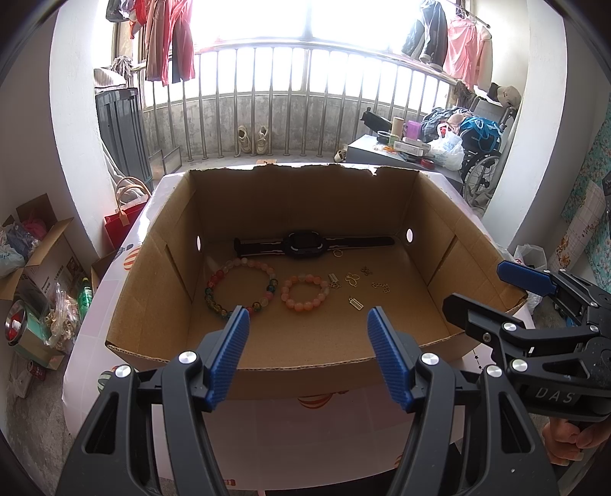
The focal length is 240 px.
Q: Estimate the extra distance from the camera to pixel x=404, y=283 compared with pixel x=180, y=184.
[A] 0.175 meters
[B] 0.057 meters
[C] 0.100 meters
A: B
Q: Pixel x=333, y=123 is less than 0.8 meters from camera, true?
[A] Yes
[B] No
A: B
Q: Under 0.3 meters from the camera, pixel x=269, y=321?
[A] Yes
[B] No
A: A
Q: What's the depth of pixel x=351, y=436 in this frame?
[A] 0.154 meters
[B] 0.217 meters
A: A
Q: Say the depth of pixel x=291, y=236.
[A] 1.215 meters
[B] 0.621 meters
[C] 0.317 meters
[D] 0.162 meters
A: C
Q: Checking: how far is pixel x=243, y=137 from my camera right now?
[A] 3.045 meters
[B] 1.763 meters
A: B
